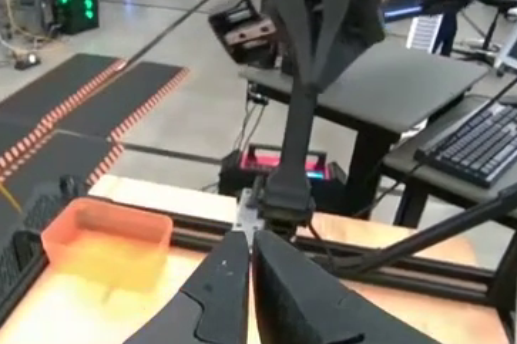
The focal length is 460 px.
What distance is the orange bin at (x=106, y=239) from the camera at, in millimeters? 803
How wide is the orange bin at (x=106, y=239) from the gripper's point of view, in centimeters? 14
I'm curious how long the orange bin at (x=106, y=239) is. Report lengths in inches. 8
